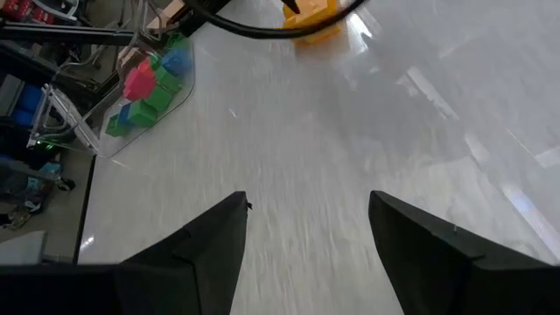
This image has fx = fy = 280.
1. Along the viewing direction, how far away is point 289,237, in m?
roughly 0.249 meters
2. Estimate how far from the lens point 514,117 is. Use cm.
roughly 18.9 centimeters
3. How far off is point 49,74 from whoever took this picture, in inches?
roughly 20.5 inches
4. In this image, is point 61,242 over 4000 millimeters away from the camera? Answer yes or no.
no
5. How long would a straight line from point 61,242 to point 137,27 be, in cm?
roughly 266.7 centimeters
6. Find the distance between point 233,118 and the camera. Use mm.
roughly 357 millimeters
